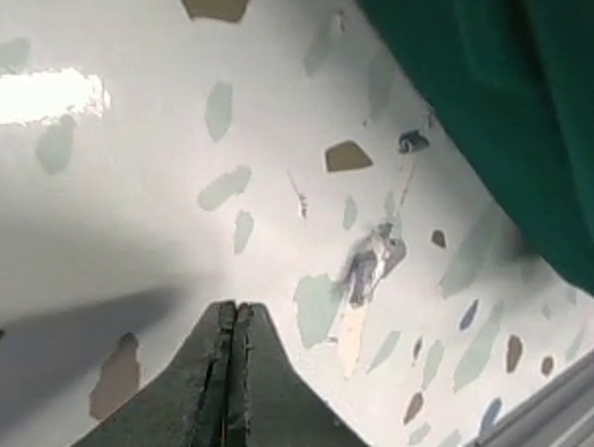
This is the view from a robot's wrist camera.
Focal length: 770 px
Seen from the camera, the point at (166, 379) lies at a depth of 0.103 meters.
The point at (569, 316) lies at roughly 0.324 meters from the camera.
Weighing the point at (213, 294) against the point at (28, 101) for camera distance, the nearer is the point at (28, 101).
